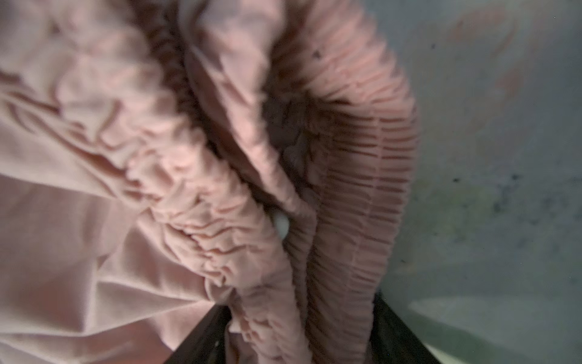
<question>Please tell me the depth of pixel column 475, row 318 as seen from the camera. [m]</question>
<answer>0.077 m</answer>
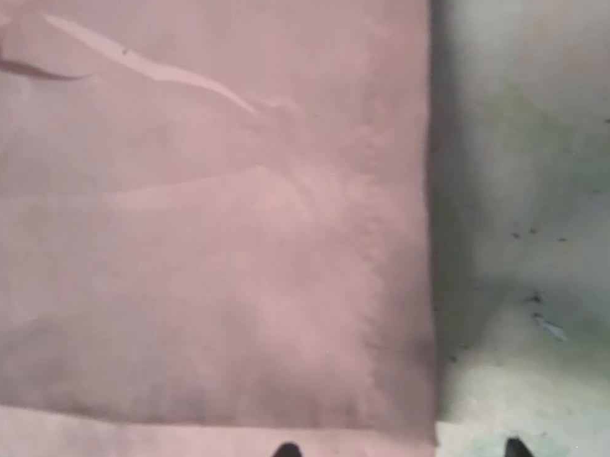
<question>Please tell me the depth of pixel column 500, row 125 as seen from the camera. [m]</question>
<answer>0.122 m</answer>
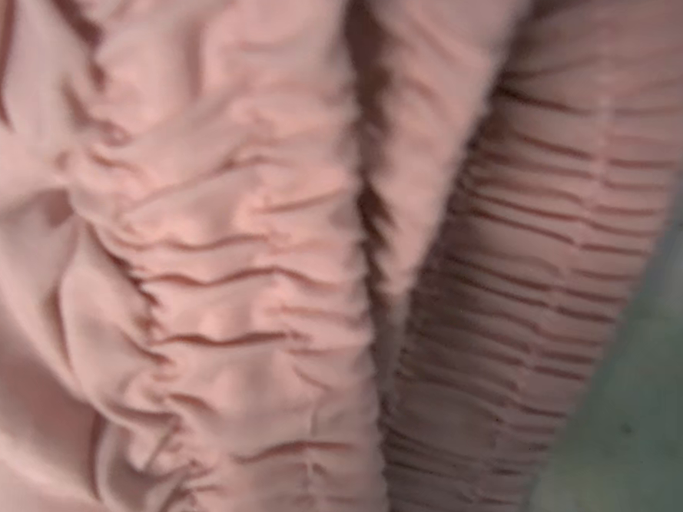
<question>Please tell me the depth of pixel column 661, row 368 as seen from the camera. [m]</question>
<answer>0.088 m</answer>
